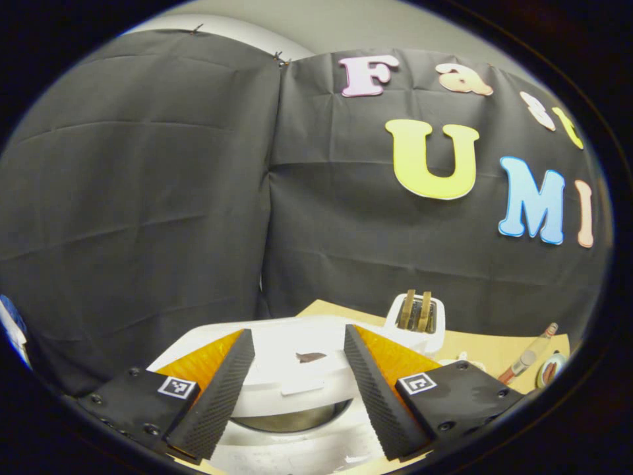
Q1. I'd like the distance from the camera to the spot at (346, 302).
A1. 83.8cm

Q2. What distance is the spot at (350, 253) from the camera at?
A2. 80.6cm

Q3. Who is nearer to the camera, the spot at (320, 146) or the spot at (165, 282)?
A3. the spot at (165, 282)

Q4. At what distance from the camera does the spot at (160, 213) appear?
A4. 58.0cm

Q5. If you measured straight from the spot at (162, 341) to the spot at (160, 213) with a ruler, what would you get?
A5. 60.5cm

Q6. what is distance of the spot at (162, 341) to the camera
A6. 59.9cm

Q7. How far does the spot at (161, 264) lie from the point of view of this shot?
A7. 60.3cm

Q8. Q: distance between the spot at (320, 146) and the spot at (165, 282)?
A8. 86.6cm

